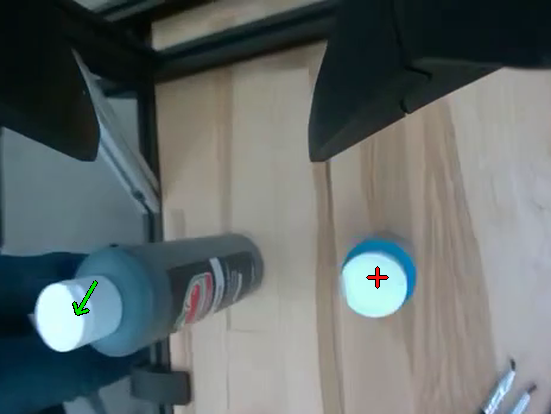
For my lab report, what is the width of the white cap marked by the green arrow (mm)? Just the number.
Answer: 34
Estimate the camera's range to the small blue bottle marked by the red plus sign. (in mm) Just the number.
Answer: 158
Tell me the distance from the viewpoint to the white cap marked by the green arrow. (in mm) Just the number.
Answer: 148
